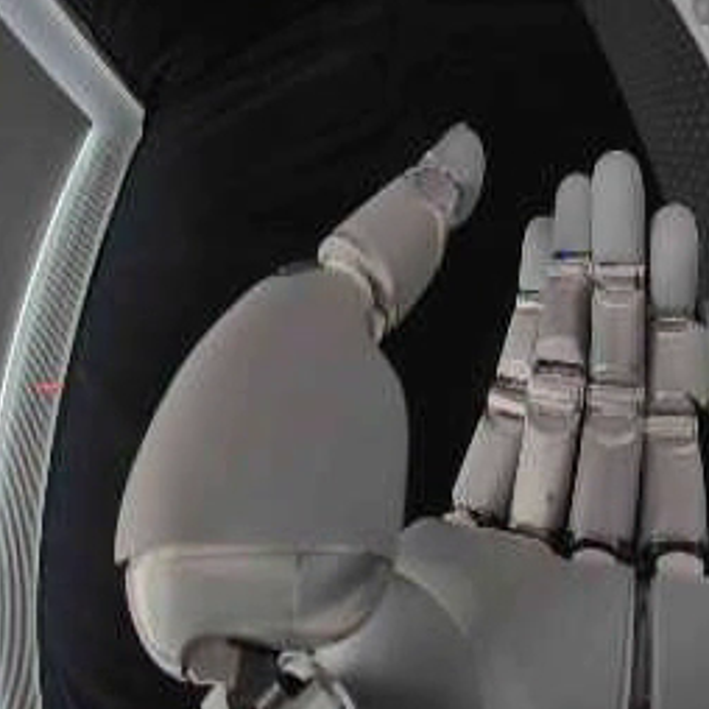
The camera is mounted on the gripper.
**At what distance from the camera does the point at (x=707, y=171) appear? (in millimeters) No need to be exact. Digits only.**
168

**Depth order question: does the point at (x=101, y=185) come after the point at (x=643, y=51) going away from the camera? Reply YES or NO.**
YES

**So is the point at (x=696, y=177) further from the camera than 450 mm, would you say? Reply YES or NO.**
NO

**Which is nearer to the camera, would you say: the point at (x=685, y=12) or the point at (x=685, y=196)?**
point at (x=685, y=12)

